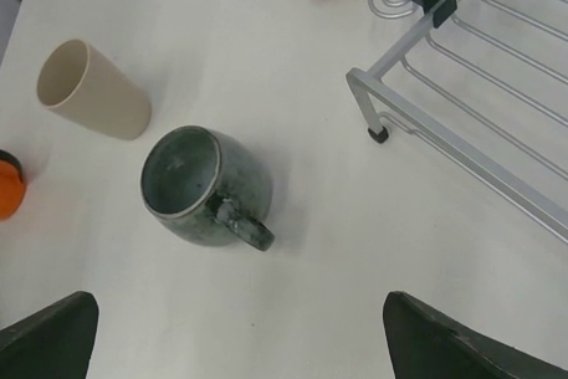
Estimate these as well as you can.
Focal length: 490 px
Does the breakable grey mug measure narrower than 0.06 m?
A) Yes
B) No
B
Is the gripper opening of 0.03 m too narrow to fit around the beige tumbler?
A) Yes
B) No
A
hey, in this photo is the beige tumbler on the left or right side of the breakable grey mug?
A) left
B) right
A
